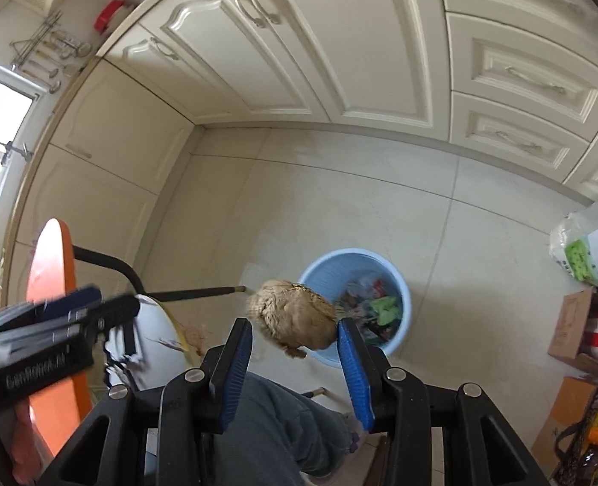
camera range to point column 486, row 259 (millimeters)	608
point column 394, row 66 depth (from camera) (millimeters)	484
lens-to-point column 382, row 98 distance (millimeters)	623
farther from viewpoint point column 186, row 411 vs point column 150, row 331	point column 150, row 331
